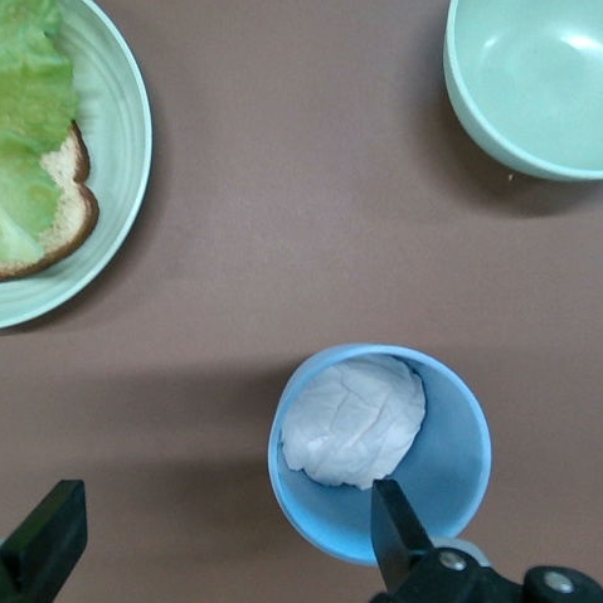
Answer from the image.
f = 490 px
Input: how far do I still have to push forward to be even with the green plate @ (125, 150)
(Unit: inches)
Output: 4.6 inches
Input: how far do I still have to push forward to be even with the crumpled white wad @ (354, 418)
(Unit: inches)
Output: 2.6 inches
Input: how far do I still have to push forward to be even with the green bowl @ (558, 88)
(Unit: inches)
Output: 4.5 inches
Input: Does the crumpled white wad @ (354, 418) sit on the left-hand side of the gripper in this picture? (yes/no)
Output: no
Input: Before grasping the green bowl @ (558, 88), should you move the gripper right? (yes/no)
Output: yes
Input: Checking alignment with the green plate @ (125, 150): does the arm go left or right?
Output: left
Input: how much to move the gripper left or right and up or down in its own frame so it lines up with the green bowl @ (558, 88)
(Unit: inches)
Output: right 6.8 inches / up 6.7 inches
